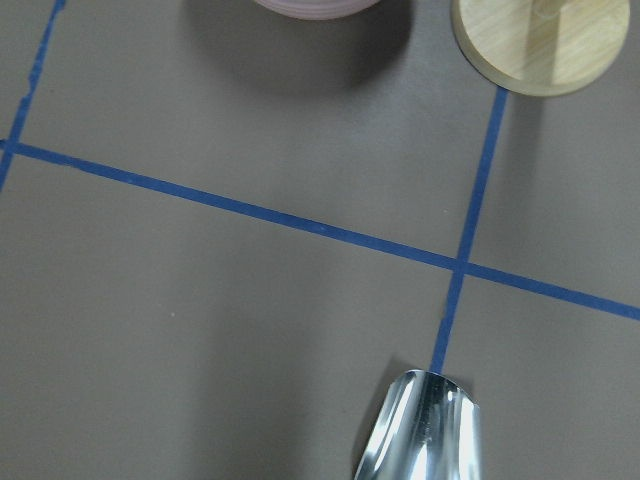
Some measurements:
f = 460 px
what depth is the surface at (183, 263) at 39.0 cm.
Find the distance between the surface at (306, 25) and the camera. 41.0 cm.
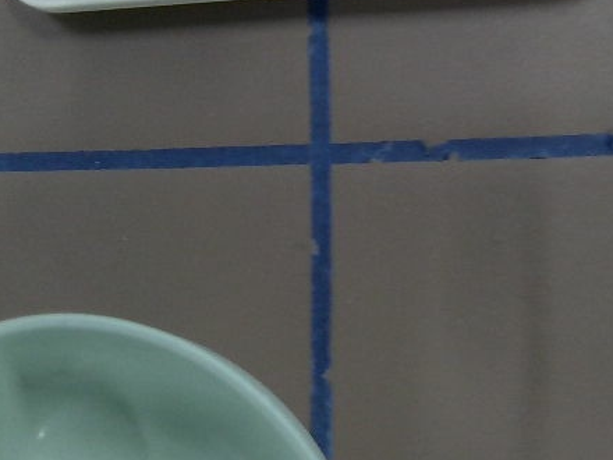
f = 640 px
what depth is the surface at (538, 353) at 28.0 cm.
Find the distance between the surface at (413, 69) and the camera. 30.2 cm.
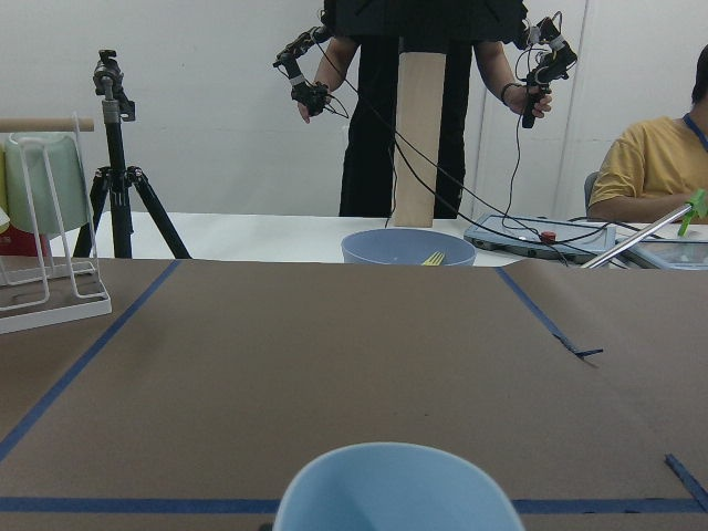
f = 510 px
what depth is the surface at (111, 503) at 26.8 cm.
Find the distance between the surface at (202, 24) and the camera. 218.6 cm.
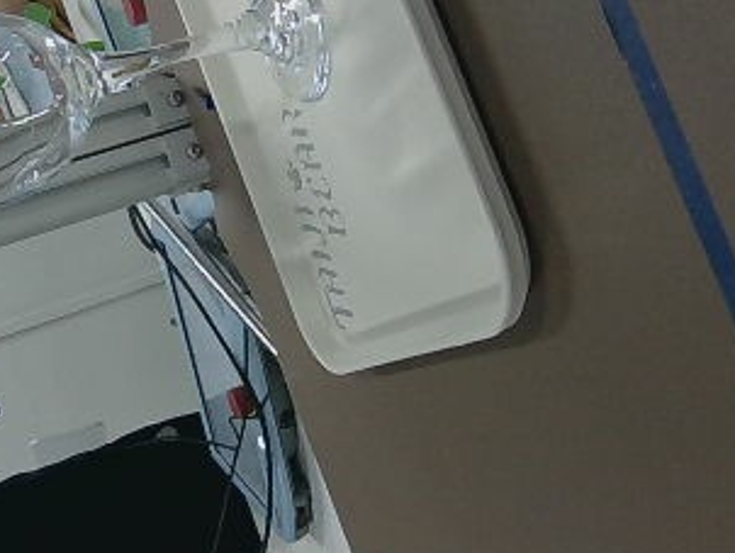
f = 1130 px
what depth is the surface at (449, 115) at 36.2 cm.
Find the distance between the surface at (402, 200) and the camera. 43.9 cm.
